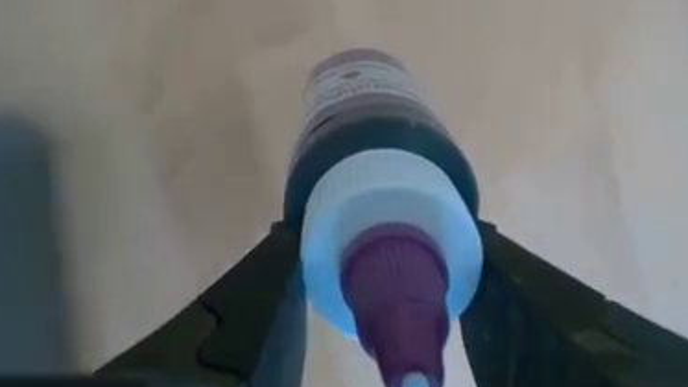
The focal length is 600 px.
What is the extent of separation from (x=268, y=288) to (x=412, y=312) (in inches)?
0.73

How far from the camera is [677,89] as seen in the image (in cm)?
25.7

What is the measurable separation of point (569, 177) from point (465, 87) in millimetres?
60

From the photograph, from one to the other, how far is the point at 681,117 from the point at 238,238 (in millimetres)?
195

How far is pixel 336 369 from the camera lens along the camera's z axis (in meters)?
0.277

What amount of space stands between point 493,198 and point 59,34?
193 mm

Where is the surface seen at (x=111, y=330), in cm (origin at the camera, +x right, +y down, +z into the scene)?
(-10.3, 6.1, 26.6)

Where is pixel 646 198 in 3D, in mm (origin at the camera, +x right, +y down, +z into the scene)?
(130, 2, 267)

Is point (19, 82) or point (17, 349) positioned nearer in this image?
point (19, 82)

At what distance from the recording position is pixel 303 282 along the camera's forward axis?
3.63 inches

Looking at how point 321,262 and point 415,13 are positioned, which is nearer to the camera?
point 321,262

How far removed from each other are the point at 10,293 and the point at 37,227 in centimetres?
3.3

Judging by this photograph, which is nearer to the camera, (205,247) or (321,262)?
(321,262)

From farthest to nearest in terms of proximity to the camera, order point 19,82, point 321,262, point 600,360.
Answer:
point 19,82, point 321,262, point 600,360

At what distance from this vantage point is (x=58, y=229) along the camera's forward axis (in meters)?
0.254

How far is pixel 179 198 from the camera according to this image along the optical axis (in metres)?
0.255

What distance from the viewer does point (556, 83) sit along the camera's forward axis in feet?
0.829

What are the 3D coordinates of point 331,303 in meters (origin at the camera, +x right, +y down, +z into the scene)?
(-0.002, 0.016, 0.090)

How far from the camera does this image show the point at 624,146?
0.856ft

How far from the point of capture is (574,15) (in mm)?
246

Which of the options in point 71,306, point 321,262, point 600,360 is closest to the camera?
point 600,360

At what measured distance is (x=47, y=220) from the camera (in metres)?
0.253

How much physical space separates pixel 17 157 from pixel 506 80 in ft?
0.678
